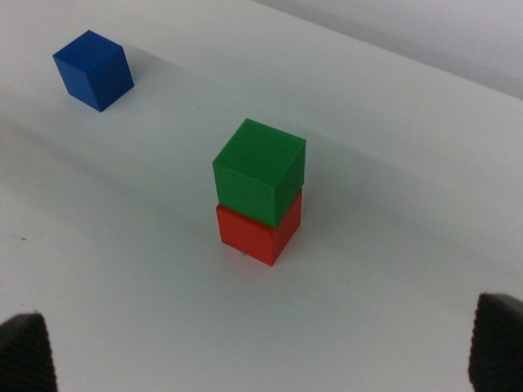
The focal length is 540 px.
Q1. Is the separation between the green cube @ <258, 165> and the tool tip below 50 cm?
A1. Yes.

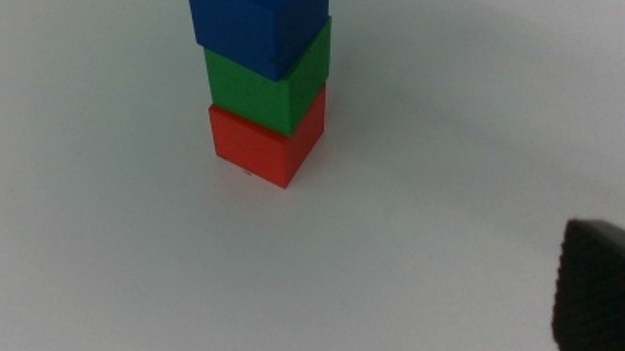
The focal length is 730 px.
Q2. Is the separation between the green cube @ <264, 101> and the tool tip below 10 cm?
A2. No.

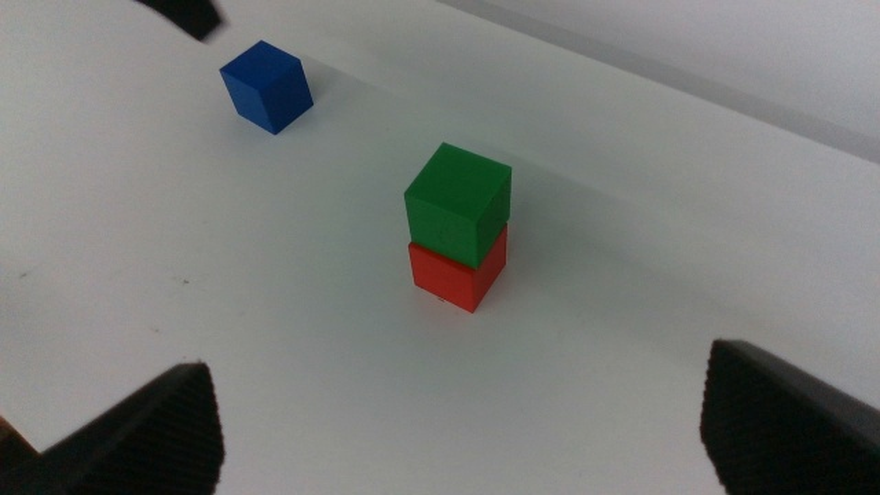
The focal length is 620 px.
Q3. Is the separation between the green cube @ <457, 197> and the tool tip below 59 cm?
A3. Yes.

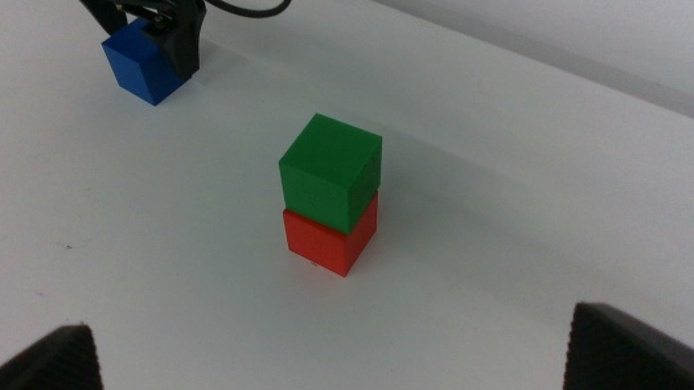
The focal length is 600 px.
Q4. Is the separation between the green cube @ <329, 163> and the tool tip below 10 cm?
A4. No.

